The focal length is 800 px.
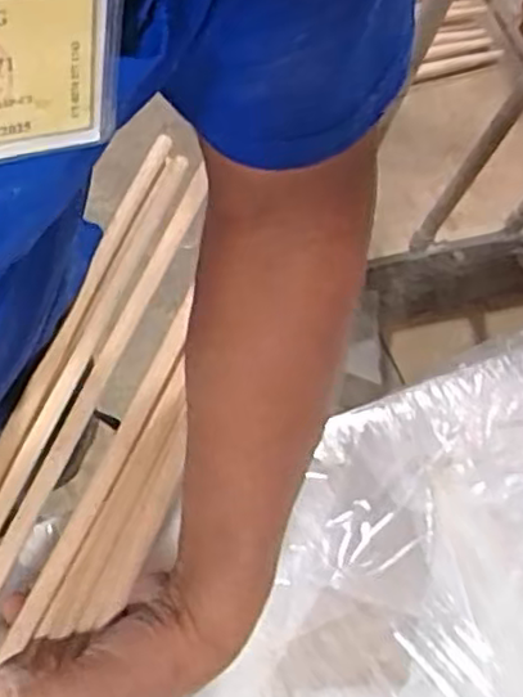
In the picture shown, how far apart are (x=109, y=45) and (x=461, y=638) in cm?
48.3

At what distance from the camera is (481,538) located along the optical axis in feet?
1.97

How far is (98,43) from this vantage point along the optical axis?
0.21 m

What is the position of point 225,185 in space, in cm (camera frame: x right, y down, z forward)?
(-1.9, -7.9, 38.9)

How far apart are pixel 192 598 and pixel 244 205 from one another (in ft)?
0.69

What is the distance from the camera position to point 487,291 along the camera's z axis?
5.305 ft

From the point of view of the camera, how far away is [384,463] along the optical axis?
0.62 m

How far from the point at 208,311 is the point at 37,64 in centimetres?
21.5

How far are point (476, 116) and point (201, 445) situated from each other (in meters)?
1.37

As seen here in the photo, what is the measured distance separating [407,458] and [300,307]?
0.901 feet

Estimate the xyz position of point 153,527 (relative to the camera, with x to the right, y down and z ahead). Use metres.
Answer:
(-0.068, 0.109, 0.487)

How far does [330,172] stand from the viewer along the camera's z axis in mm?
363

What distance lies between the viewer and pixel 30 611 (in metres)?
0.46

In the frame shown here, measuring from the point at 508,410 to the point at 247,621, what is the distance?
296 millimetres

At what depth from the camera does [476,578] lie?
1.926 feet

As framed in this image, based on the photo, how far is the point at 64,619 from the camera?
46.2 cm

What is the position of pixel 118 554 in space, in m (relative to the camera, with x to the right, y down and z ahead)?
(-0.088, 0.124, 0.479)

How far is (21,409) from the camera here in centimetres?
49.5
